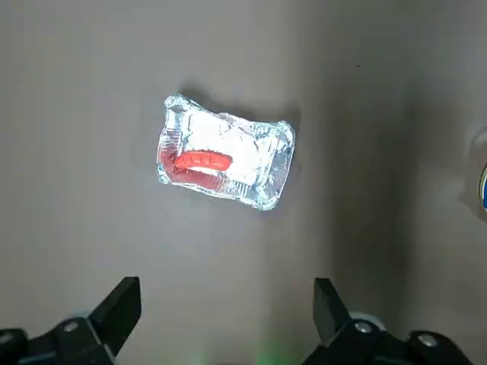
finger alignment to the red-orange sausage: 5 cm left, then 5 cm up
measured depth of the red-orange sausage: 53 cm
